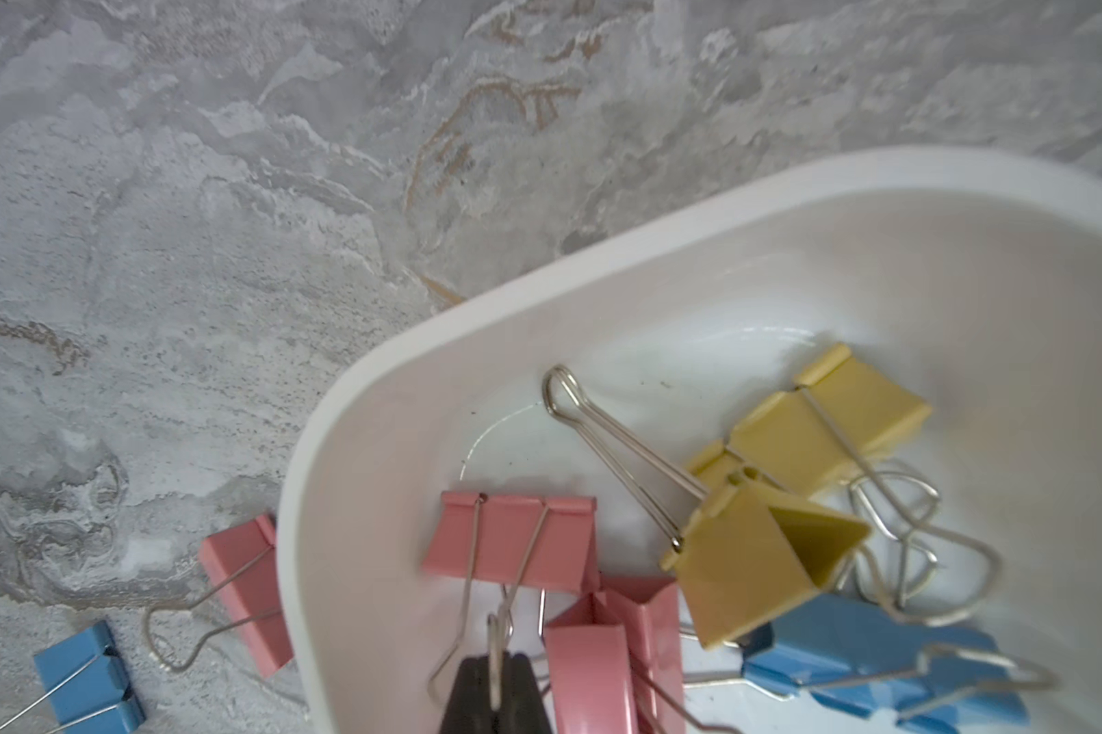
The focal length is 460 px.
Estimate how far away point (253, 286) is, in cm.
17.8
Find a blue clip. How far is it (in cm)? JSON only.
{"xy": [87, 689], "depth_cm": 20.7}
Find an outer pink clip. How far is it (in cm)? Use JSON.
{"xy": [246, 596], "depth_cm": 16.0}
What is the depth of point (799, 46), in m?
0.12
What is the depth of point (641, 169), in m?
0.13
